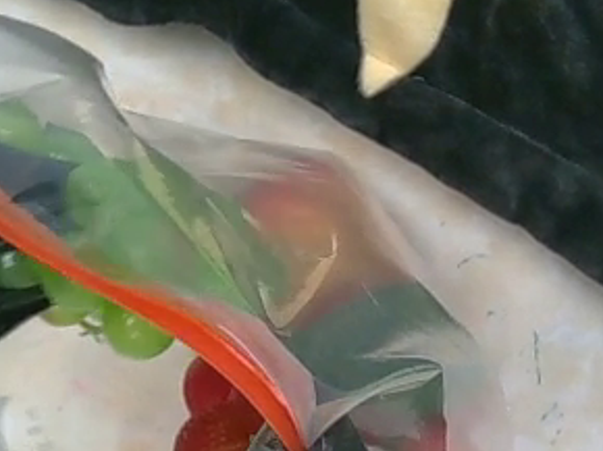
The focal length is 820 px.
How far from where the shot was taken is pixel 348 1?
1.075 ft

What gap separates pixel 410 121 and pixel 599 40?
0.08m

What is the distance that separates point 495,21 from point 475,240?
4.75 inches

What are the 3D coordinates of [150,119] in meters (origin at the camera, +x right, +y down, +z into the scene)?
(-0.071, -0.050, 0.398)

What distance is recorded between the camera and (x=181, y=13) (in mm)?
377

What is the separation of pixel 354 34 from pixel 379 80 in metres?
0.02

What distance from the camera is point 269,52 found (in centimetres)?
35.8

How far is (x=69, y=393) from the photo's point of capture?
374 mm

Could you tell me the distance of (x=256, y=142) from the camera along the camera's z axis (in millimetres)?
412

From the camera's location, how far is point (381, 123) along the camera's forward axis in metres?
0.35

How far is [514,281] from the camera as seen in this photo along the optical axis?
0.38 meters

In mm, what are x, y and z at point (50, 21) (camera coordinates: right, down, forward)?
(-131, -106, 444)

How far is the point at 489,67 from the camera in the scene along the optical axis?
0.32 metres

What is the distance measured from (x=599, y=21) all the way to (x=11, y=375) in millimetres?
292

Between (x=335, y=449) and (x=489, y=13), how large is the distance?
22.9 centimetres

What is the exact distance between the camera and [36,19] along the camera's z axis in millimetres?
445

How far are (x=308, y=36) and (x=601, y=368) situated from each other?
19.9 cm

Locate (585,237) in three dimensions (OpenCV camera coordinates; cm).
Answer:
(11.6, 0.5, 32.9)
